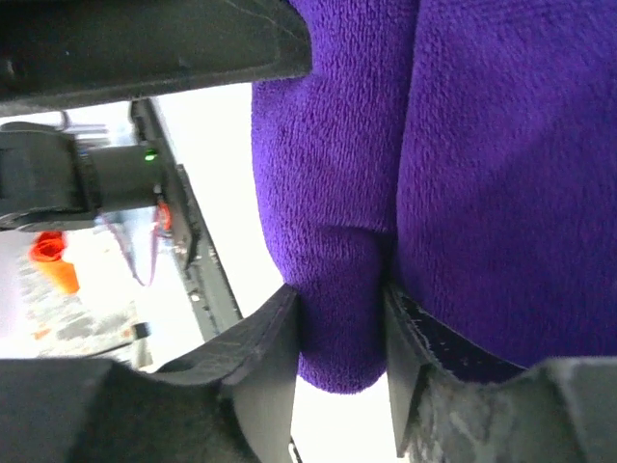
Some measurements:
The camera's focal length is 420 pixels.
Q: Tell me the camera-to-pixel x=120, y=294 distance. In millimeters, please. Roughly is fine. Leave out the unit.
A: 922
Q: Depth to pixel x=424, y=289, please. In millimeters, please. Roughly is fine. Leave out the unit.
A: 120
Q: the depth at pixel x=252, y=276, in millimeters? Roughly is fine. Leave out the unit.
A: 294
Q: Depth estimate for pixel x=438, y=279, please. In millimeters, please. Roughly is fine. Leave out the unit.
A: 117
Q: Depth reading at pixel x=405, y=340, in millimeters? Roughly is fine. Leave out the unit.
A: 94
